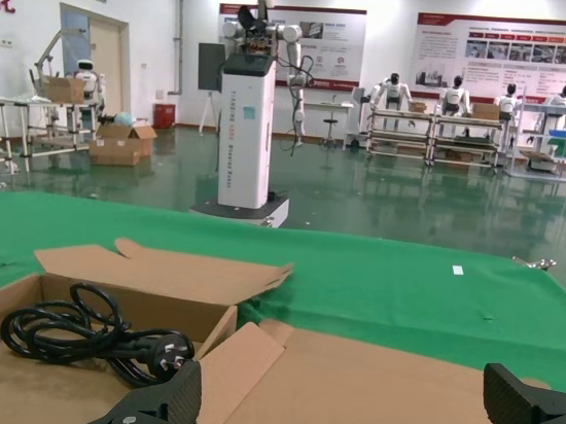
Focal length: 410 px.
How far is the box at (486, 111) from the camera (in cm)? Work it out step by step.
True size ≈ 37.2 cm
Edge pixels: (472, 110), (500, 112)
Size in the image = √((500 - 472)² + (112 - 110)²) = 28 px
Depth = focal length × true size / size in the image = 410 × 37.2 / 28 = 544.7 cm
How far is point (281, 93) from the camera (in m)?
6.257
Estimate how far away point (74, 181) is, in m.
3.993
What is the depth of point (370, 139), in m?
6.172
